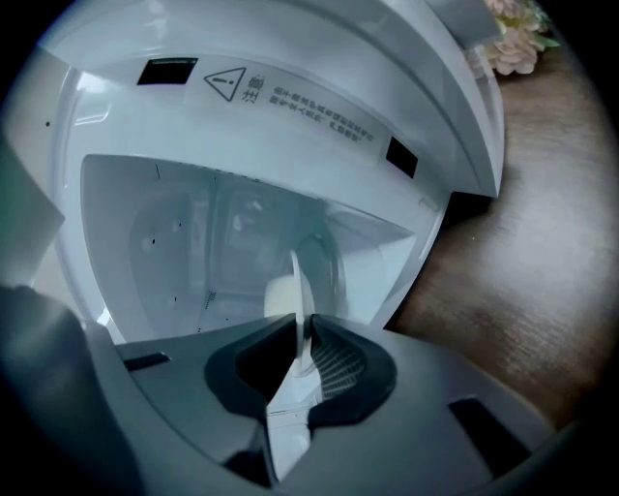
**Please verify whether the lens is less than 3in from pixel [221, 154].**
yes

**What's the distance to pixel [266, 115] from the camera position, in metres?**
about 0.037m

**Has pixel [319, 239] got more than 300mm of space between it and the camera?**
no

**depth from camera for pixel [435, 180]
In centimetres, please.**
about 7.0cm

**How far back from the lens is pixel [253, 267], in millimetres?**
about 349mm

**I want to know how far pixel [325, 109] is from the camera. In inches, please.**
about 1.6in

